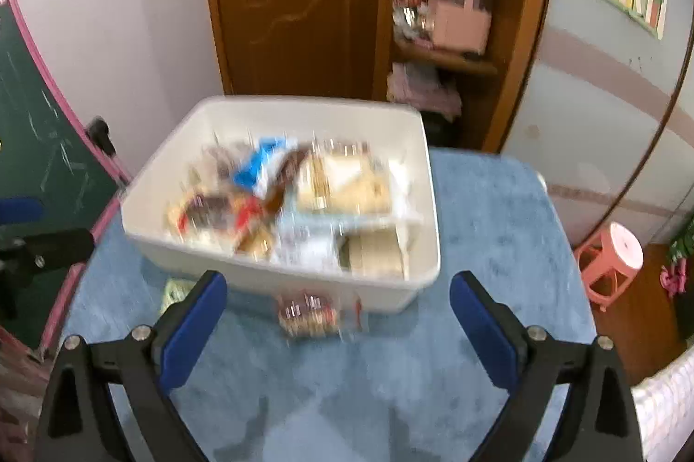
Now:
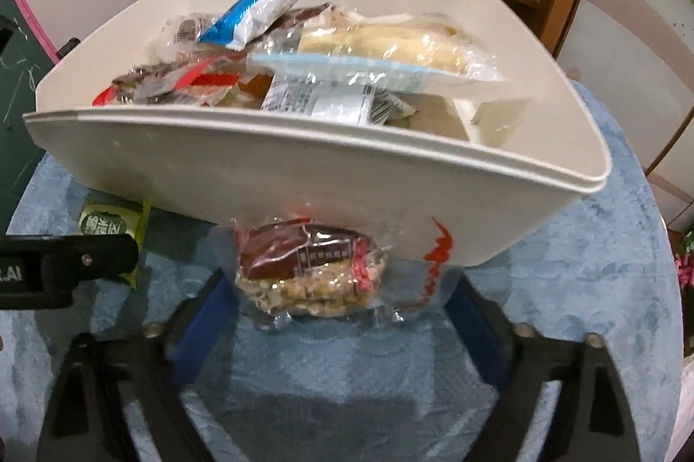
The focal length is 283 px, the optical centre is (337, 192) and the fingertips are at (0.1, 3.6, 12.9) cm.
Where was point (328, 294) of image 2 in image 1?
[317, 326]
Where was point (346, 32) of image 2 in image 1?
[323, 189]
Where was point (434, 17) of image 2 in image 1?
[373, 171]
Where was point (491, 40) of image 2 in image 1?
[417, 169]
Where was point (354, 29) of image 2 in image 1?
[327, 189]
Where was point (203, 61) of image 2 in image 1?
[243, 205]
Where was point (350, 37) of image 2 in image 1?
[325, 197]
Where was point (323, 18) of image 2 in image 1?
[309, 174]
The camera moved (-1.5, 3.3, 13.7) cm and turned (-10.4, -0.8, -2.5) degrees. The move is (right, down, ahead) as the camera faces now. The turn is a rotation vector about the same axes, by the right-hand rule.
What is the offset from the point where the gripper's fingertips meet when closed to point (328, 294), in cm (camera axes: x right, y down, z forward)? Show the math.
In image 1: (317, 326)
Lens distortion: too large to triangulate
Depth ≈ 8.6 cm
Right of the camera ≈ -0.3 cm
Down from the camera ≈ 3.3 cm
Offset = (right, down, depth) − fingertips = (-0.3, 3.3, 8.6) − (0.1, 3.6, 12.9) = (-0.4, -0.3, -4.3) cm
Between the fingers? maybe
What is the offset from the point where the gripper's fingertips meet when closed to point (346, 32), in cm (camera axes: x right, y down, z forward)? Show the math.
In image 1: (323, 189)
Lens distortion: too large to triangulate
Depth ≈ 12.1 cm
Right of the camera ≈ 0.4 cm
Down from the camera ≈ -7.8 cm
Offset = (right, down, depth) − fingertips = (0.4, -7.8, 12.1) − (0.1, 3.6, 12.9) = (0.3, -11.4, -0.8) cm
Between the fingers? no
